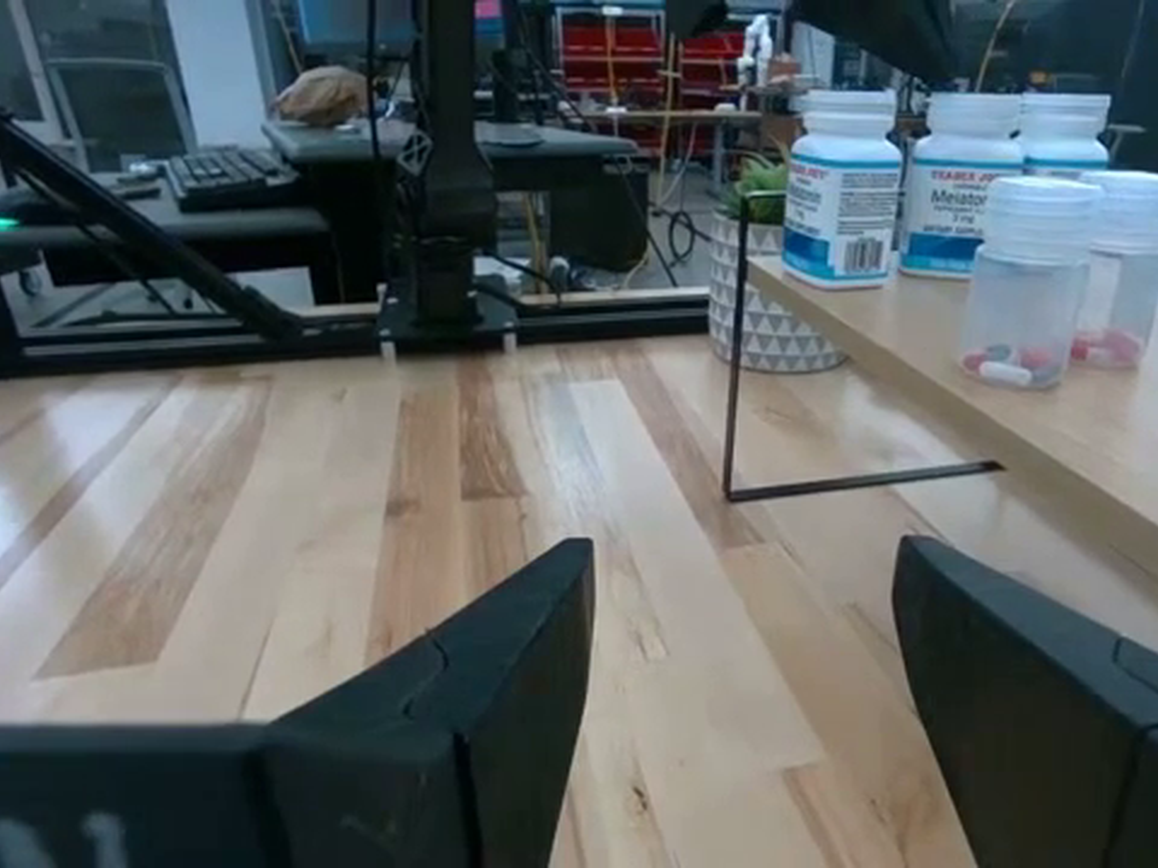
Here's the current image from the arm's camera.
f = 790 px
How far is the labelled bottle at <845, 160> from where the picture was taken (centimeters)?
I'd estimate 33.5 cm.
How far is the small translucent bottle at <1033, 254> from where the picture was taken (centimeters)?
I'd estimate 23.5 cm.
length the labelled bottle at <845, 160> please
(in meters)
It's 0.084 m long.
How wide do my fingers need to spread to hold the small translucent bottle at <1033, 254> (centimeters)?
I'd put it at 3.3 cm.
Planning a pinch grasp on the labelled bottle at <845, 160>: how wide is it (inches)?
Probably around 1.9 in.
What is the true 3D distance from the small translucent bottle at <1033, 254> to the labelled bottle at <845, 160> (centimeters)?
12.4 cm or so.
